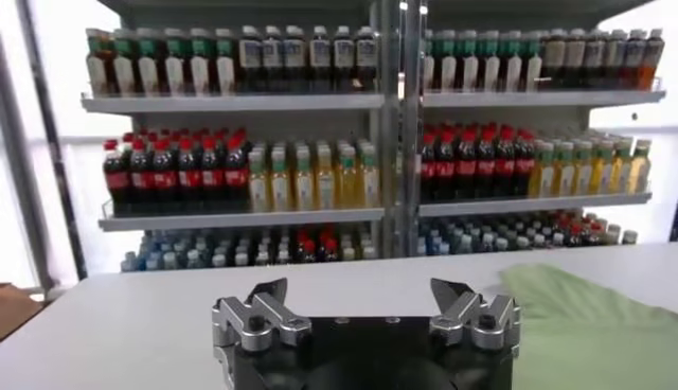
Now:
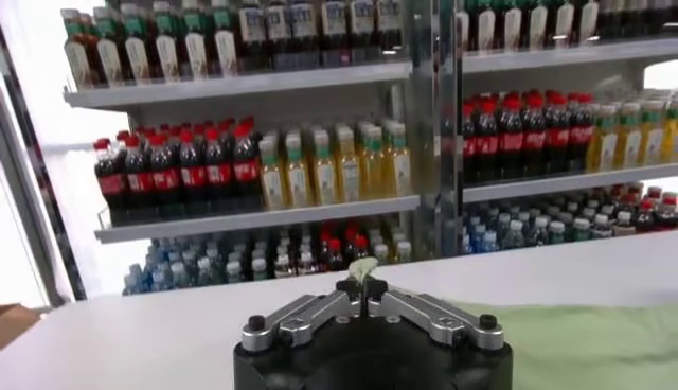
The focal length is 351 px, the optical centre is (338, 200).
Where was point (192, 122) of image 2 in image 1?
[190, 130]
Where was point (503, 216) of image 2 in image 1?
[457, 231]
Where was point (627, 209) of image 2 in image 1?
[563, 231]
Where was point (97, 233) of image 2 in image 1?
[101, 222]
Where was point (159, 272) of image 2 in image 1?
[152, 260]
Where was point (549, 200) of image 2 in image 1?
[501, 219]
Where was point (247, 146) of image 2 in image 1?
[238, 156]
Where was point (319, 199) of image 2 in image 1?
[298, 206]
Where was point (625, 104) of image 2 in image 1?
[562, 142]
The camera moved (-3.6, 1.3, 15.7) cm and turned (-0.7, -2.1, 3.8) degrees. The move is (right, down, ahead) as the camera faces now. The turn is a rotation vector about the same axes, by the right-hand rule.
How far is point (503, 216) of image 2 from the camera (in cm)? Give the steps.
Match in image 1: (457, 231)
Lens distortion: small
Without the rotation = (457, 231) rotated by (0.7, 2.1, -3.8) degrees = (473, 219)
Parallax in x = 473 − 503 = -30 px
Pixels from centre = 473 − 338 = 135 px
Depth = (focal length × move right − pixels from centre × move ahead) / parallax = (351 × (-3.6) − 135 × 15.7) / (-30) = (-1263.6 − 2119.5) / (-30) = -3383.1 / (-30) = 112.8 cm
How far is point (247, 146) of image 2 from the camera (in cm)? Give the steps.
Match in image 1: (238, 156)
Lens distortion: small
Without the rotation = (238, 156) rotated by (0.7, 2.1, -3.8) degrees = (249, 158)
Parallax in y = 158 − 146 = 12 px
Pixels from centre = 158 − 200 = -42 px
Depth = (focal length × move down − pixels from centre × move ahead) / parallax = (351 × 1.3 − (-42) × 15.7) / 12 = (456.3 − (-659.4)) / 12 = 1115.7 / 12 = 93.0 cm
